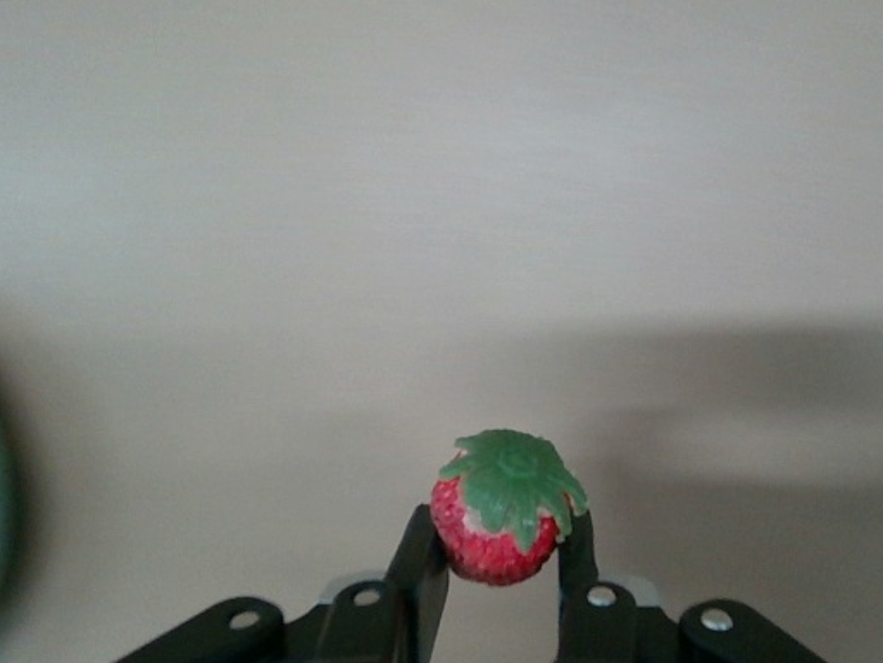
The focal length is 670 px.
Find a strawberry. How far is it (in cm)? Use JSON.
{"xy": [504, 501], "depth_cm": 13.9}
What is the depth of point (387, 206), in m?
0.246
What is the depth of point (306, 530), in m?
0.261
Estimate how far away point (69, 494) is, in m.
0.280
